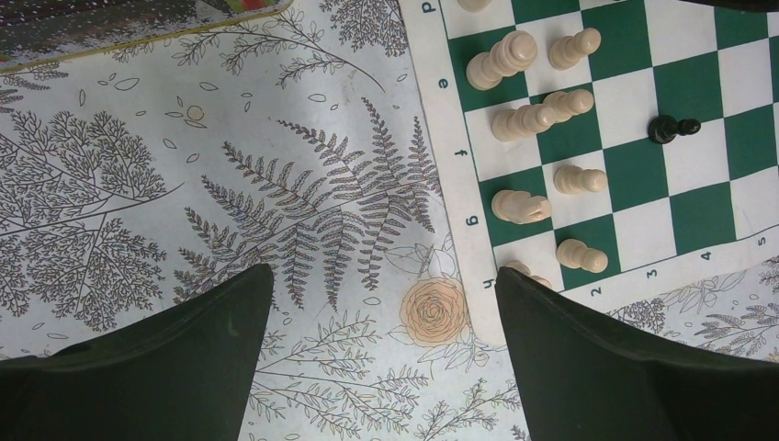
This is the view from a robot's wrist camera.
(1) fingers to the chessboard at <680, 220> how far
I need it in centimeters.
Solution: roughly 19.3 cm
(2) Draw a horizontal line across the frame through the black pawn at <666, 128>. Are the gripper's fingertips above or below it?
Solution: The gripper's fingertips appear below the black pawn at <666, 128> in the frame.
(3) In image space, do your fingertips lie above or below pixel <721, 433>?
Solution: The fingertips appear above pixel <721, 433> in the picture.
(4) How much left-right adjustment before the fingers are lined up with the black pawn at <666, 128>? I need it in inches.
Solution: Probably 6.0 in right.
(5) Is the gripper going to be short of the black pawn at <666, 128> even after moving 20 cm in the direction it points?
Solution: No.
